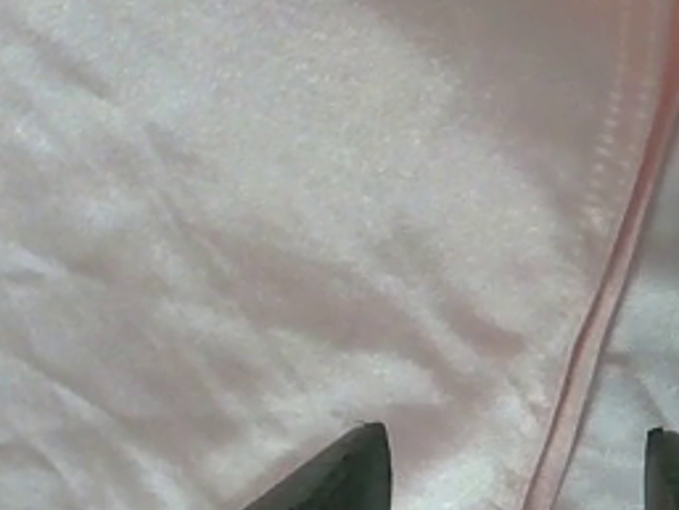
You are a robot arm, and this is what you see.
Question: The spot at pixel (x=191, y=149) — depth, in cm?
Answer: 20.2

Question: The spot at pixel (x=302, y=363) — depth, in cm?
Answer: 21.6

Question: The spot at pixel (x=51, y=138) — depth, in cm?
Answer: 21.4

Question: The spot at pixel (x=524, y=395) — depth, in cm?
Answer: 19.7

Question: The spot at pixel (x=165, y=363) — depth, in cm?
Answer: 23.1

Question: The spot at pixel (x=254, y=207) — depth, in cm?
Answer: 20.2

